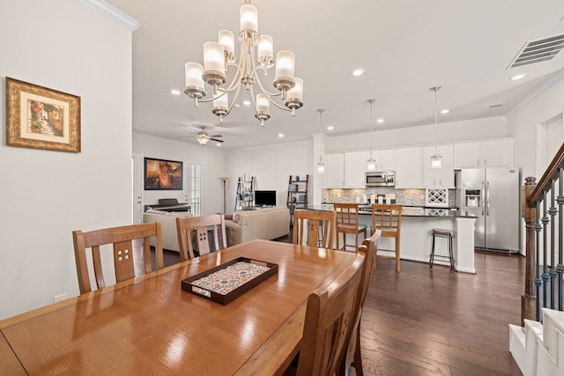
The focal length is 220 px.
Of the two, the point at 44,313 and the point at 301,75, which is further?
the point at 301,75

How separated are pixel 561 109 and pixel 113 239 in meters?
5.54

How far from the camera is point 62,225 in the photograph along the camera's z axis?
178 centimetres

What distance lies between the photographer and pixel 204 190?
845 cm

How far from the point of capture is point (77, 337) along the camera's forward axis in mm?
783

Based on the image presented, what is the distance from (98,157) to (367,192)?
6.04 metres

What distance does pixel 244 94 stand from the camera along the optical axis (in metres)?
3.92

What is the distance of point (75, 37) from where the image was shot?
184 cm

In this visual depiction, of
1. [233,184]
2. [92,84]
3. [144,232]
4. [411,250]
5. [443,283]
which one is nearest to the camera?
[144,232]

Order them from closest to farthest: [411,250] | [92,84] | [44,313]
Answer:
[44,313] → [92,84] → [411,250]

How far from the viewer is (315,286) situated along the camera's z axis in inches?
48.0

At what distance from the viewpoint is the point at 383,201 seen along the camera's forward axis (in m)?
6.05

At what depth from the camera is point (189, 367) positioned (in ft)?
2.17

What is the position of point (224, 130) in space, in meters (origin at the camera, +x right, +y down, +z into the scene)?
(-1.65, -1.63, 6.37)

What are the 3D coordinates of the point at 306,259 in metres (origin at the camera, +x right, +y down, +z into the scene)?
(0.18, 0.54, 1.69)

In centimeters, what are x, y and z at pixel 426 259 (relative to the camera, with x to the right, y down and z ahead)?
(251, 124, 387)

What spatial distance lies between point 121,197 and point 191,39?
1.84 metres

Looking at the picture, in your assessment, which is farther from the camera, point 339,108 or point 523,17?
point 339,108

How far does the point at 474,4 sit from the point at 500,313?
9.95 ft

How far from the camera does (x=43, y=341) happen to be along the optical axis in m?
0.76

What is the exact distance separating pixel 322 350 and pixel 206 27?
9.21 feet

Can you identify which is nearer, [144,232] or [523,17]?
[144,232]

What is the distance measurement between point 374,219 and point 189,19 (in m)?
3.59
